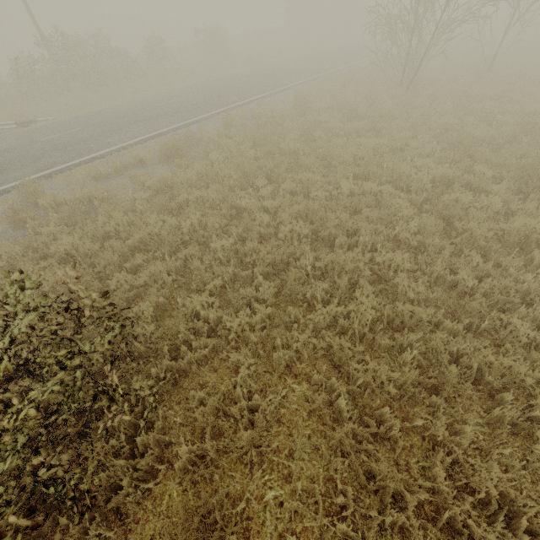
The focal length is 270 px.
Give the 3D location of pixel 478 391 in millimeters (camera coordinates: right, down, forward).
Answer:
(2742, 1601, 3545)

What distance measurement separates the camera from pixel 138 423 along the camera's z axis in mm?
3463

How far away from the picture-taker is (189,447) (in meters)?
3.11

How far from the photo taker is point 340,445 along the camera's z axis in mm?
3074

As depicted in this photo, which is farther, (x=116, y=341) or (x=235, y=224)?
(x=235, y=224)

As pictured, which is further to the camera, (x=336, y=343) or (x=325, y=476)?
(x=336, y=343)

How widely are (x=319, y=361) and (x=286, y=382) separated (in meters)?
0.58

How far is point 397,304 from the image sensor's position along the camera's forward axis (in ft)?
13.7

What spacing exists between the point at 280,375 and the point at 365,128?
9.83 metres

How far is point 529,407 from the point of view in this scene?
338cm

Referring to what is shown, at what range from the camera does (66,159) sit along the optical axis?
32.2 ft

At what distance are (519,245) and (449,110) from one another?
7.82 meters

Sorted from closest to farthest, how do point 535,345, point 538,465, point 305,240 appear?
point 538,465
point 535,345
point 305,240

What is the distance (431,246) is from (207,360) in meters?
4.55

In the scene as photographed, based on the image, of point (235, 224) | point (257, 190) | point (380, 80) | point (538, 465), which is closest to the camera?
point (538, 465)

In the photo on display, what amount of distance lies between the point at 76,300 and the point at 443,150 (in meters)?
10.6

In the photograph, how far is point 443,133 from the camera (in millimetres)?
8906

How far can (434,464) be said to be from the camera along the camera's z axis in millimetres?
2928

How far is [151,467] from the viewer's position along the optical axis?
3.17 meters

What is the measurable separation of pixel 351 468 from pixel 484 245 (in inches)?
187

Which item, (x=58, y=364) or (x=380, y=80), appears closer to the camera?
(x=58, y=364)

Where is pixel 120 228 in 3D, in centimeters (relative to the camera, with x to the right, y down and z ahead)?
(-335, -93, 604)

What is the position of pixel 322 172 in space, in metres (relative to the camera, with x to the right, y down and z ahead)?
(1.54, -2.85, 7.89)
